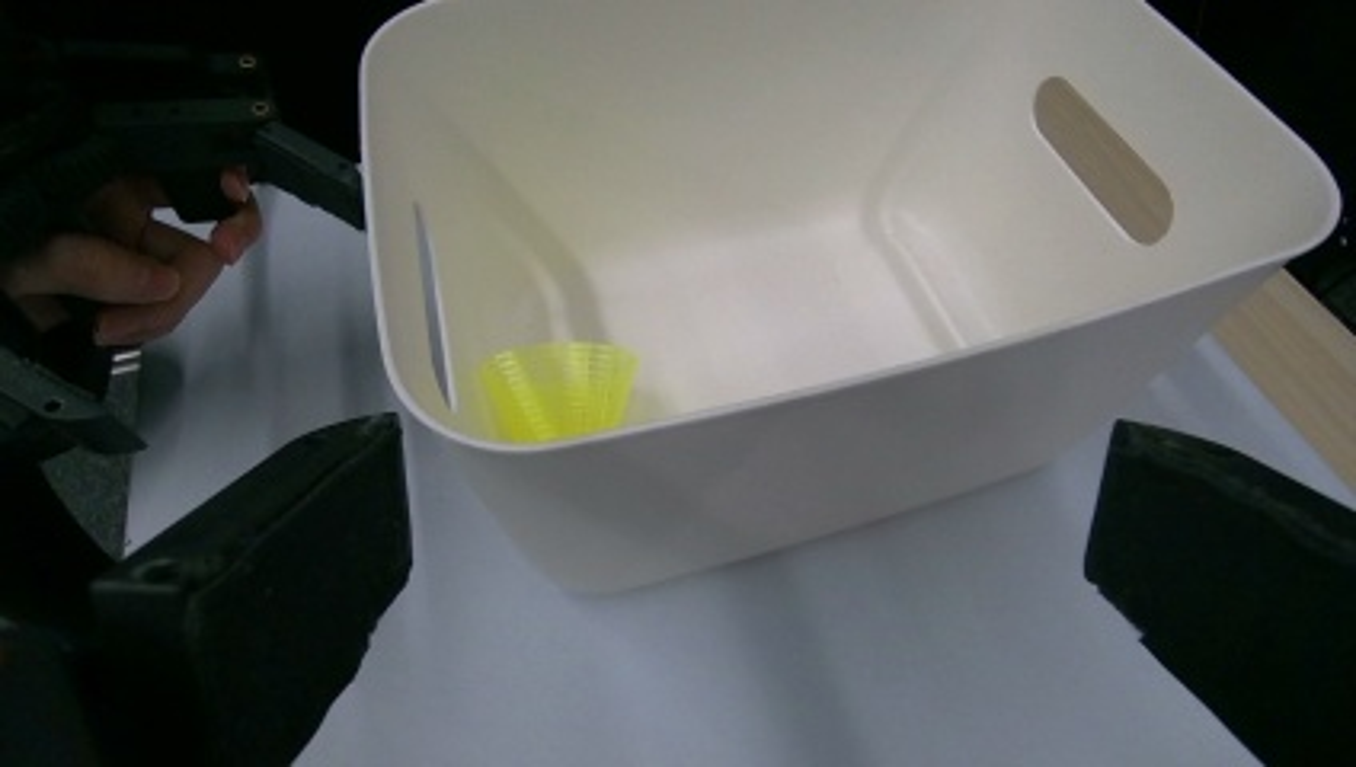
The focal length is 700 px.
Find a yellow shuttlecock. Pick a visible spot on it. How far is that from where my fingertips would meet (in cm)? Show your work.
Where the fingertips would meet: pixel (731, 423), depth ≈ 11.2 cm
Yellow shuttlecock: pixel (558, 385), depth ≈ 27.1 cm
Forward = object depth − fingertip depth = 27.1 − 11.2 = 15.9 cm
Right of the fingertips ≈ -5.5 cm
Down from the fingertips ≈ -0.6 cm
Distance = √(forward² + right² + down²) = √(15.9² + (-5.5)² + (-0.6)²) = 16.8 cm
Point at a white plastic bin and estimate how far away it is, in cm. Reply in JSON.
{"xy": [906, 215], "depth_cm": 37.5}
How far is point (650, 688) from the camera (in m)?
0.260
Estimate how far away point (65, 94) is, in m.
0.206
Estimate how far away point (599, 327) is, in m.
0.345
